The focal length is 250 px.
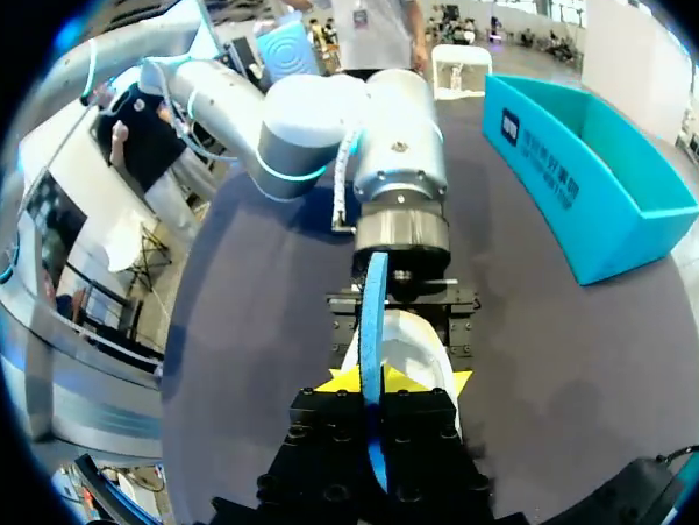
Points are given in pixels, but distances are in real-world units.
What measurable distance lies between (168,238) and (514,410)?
286.8 centimetres

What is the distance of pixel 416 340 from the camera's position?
0.14 metres

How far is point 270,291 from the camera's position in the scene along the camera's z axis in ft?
1.07

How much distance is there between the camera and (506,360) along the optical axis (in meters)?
0.20

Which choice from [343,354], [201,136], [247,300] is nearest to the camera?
[343,354]

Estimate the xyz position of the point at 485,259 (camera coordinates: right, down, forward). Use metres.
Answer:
(0.164, -0.006, 0.264)

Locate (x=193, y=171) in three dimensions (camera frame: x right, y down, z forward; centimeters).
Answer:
(-111.3, -64.6, 139.2)

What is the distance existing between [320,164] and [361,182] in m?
0.08

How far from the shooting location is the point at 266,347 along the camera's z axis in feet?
0.92

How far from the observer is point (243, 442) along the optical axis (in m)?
0.22

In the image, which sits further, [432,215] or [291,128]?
[291,128]

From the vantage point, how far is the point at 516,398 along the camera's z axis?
172 millimetres

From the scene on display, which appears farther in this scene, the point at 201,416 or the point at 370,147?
the point at 201,416

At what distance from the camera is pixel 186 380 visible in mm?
286

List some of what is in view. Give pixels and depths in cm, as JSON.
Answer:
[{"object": "insole", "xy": [372, 317], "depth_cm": 10.6}]

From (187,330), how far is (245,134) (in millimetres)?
314

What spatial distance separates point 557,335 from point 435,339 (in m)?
0.18

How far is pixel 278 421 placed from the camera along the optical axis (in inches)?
8.91
